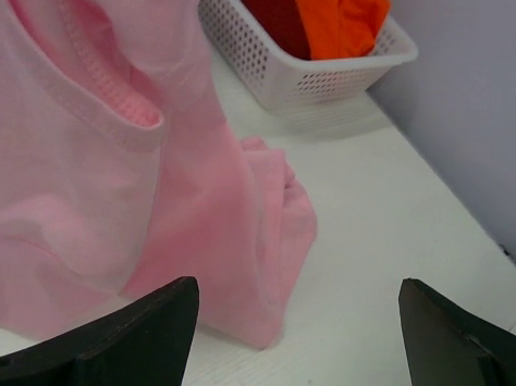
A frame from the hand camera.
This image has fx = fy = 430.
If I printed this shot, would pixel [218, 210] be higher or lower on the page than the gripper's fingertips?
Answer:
higher
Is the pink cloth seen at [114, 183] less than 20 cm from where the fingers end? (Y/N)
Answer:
Y
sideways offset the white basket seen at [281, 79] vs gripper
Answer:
left 3.3 cm
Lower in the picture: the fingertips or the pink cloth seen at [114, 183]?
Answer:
the fingertips
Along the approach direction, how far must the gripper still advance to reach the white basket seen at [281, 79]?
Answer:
approx. 37.4 cm
